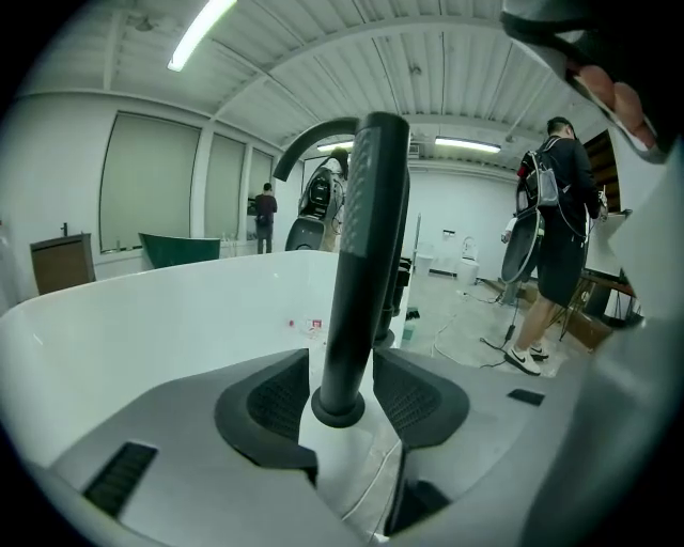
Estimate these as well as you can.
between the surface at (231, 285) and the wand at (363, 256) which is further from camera The surface at (231, 285) is deeper.
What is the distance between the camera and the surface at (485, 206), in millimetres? 3773 mm or so.
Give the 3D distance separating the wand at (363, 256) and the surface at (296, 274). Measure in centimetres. Roughly 102.1 cm in a straight line.
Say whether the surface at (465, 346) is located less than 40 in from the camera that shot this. no
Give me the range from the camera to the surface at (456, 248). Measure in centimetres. 438.5 cm, roughly.
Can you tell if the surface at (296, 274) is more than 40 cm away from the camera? yes
